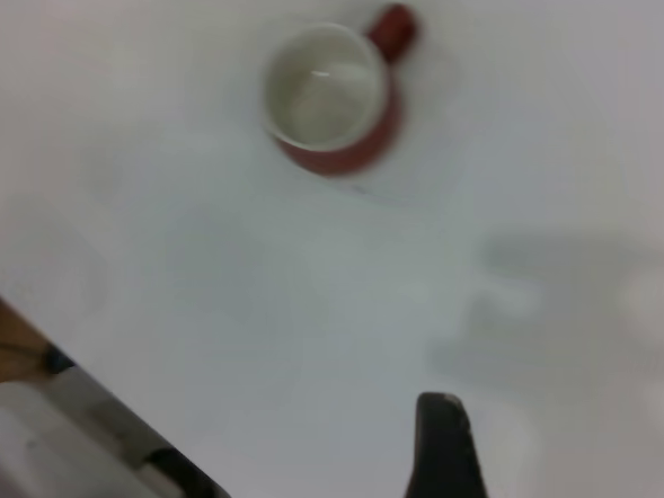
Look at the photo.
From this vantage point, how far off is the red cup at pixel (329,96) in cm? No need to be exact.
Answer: 46 cm
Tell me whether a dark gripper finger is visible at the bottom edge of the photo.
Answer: Yes, it is.
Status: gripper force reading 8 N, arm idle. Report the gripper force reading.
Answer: The gripper force reading is 8 N.
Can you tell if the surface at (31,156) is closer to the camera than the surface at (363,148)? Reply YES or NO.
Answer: NO
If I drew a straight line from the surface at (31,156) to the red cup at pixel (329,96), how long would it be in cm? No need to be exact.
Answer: 25 cm
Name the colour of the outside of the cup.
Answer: The outside of the cup is dark red.
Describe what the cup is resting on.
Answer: On a pale, whitish surface.
